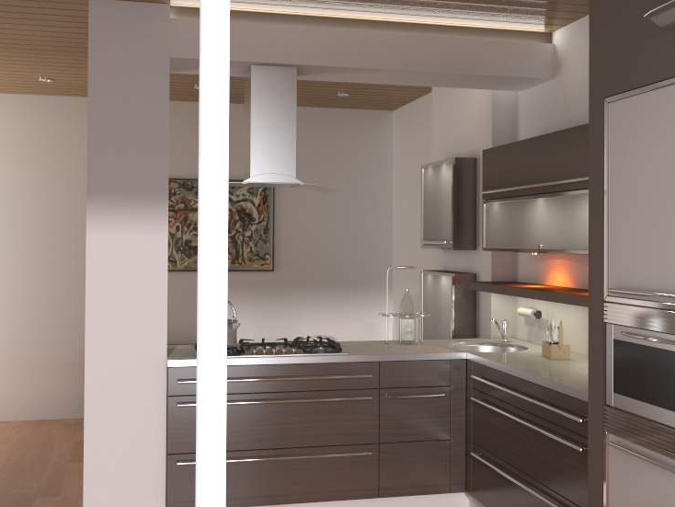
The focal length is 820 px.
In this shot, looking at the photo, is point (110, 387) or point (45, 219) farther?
point (45, 219)

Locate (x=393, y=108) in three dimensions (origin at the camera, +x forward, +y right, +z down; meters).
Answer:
(7.32, 0.50, -1.31)

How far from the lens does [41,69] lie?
569cm

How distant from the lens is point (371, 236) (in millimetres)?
7441

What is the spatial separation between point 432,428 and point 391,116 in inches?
149

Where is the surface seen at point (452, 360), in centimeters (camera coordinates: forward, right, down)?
(442, 62, 57)

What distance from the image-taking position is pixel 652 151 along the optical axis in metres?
2.81

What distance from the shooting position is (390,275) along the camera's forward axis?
7494 millimetres

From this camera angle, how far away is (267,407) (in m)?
4.18

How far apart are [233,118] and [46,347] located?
2.50 m

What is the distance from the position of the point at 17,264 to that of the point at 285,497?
3631mm

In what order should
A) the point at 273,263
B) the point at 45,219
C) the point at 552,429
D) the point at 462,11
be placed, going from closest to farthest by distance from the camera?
1. the point at 552,429
2. the point at 462,11
3. the point at 45,219
4. the point at 273,263

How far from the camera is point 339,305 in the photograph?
7383 mm

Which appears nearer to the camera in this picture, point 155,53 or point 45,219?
point 155,53

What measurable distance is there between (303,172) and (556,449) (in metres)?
4.26

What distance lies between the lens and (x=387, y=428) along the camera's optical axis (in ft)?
14.2

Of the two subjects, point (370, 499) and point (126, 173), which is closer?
point (126, 173)

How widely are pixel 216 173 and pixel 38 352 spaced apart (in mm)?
6491

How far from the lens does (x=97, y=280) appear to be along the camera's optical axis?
404 centimetres

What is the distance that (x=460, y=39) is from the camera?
449 cm

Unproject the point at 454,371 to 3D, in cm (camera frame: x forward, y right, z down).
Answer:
(443, 63, 63)

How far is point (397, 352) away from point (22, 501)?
2315mm

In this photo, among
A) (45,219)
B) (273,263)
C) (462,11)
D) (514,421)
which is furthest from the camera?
(273,263)
